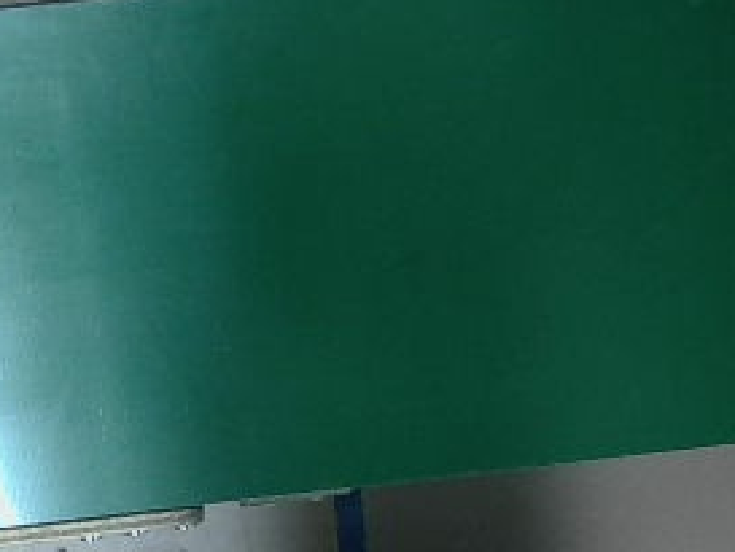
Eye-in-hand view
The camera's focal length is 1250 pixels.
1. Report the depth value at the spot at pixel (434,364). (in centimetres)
The depth is 36.8 centimetres.
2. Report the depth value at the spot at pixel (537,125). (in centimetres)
The depth is 36.6 centimetres.
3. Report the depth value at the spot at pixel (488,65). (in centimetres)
The depth is 36.2 centimetres.
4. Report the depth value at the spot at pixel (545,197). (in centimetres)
The depth is 36.9 centimetres.
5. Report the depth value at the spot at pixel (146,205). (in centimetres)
The depth is 35.2 centimetres.
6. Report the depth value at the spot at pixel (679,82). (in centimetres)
The depth is 37.2 centimetres.
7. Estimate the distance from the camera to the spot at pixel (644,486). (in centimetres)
The camera is 45.9 centimetres from the spot at pixel (644,486).
